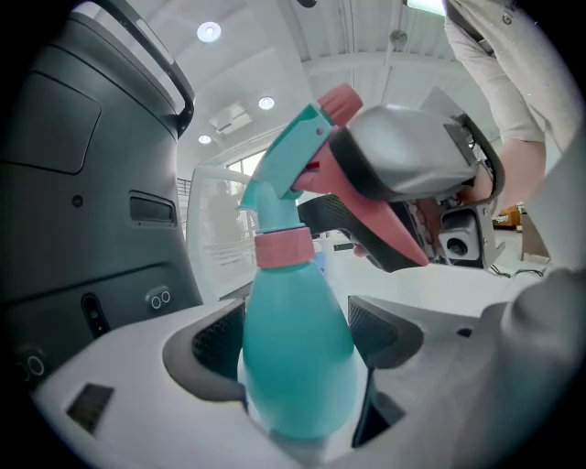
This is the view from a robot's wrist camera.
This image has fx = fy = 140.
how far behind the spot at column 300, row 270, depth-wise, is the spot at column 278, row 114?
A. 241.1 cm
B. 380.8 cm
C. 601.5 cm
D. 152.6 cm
B. 380.8 cm
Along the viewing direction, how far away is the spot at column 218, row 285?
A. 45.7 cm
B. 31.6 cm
A. 45.7 cm
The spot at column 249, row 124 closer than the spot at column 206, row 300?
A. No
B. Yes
A. No
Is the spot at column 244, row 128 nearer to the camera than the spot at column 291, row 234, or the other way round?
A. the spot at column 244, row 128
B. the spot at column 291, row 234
B. the spot at column 291, row 234
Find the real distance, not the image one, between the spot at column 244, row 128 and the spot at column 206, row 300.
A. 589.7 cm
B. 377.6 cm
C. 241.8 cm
A. 589.7 cm
